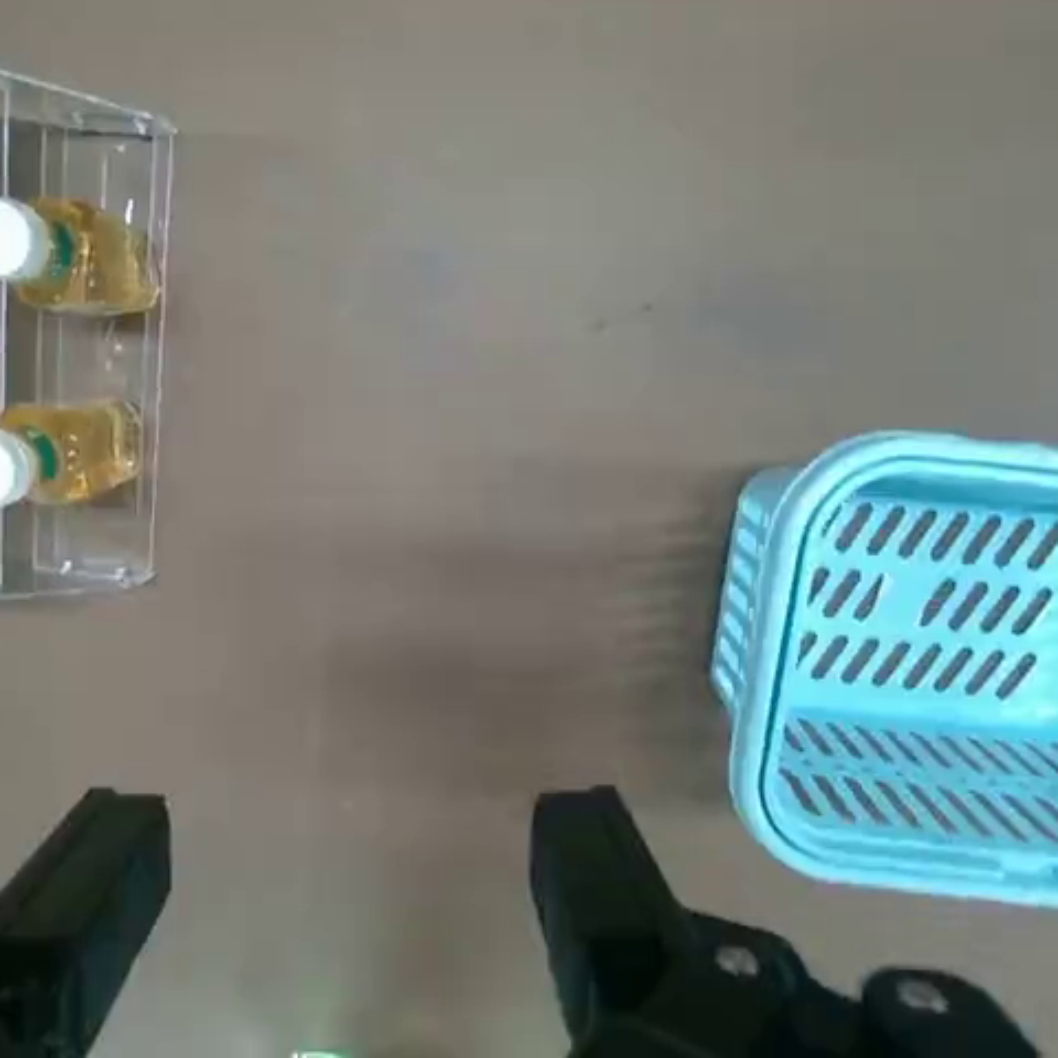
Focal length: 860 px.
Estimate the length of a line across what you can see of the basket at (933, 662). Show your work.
Actual size ≈ 23.7 cm
Edge pixels: (909, 430), (909, 889)
Apparent size = 889 − 430 = 459 px
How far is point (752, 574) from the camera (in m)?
0.516
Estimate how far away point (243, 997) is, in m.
0.683
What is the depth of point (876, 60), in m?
0.533
